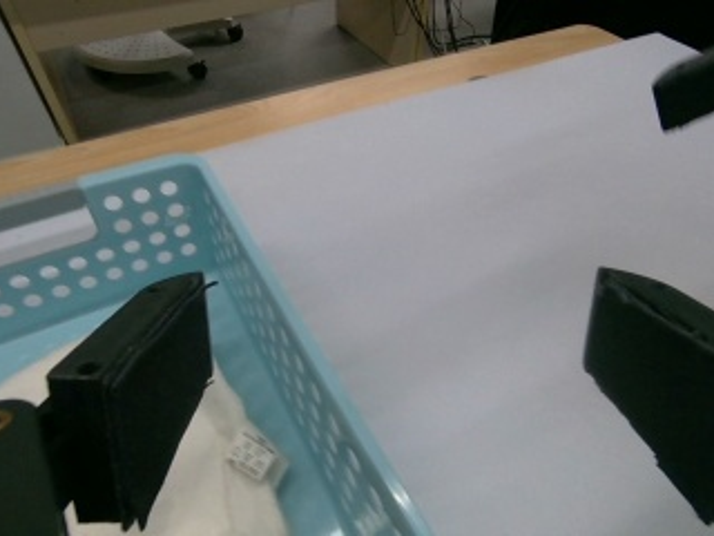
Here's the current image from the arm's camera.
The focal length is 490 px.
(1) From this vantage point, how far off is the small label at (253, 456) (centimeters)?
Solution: 21.1 cm
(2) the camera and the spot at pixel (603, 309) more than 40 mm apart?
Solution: yes
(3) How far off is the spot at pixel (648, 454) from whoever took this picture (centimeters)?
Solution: 24.9 cm
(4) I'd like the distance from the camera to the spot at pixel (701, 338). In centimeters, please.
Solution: 7.0 cm
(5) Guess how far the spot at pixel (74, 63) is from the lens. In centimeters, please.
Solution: 177.6 cm
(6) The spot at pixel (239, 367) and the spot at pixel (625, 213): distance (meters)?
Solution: 0.308 m
